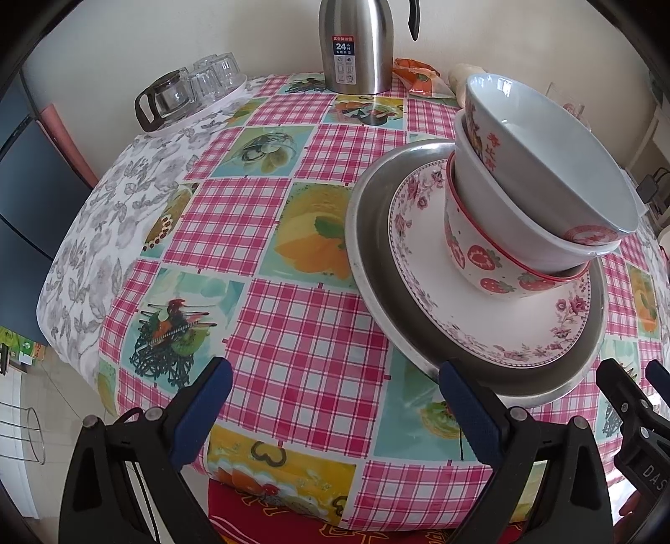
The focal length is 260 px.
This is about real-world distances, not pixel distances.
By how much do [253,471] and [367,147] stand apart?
0.356 m

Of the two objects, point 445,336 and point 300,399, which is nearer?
point 445,336

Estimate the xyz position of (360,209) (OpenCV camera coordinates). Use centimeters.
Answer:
(1.8, -5.4, 17.0)

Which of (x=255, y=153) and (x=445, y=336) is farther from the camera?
(x=255, y=153)

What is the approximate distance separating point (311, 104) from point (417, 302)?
0.380 metres

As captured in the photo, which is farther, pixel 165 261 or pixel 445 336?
pixel 165 261

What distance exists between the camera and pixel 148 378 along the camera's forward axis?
0.593ft

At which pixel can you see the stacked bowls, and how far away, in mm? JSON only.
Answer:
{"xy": [540, 197], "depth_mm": 69}

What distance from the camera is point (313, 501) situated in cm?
14.0

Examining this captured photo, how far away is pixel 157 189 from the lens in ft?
0.979

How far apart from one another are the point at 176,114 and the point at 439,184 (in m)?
0.554

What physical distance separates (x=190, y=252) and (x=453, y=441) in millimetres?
298

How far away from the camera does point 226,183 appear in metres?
0.278

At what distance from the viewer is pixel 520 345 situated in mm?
139

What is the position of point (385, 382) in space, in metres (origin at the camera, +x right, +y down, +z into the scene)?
(0.038, 0.068, 0.175)

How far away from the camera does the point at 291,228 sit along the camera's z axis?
240 millimetres

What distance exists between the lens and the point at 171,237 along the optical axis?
0.830 feet

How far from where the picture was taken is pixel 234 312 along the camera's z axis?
20.8cm
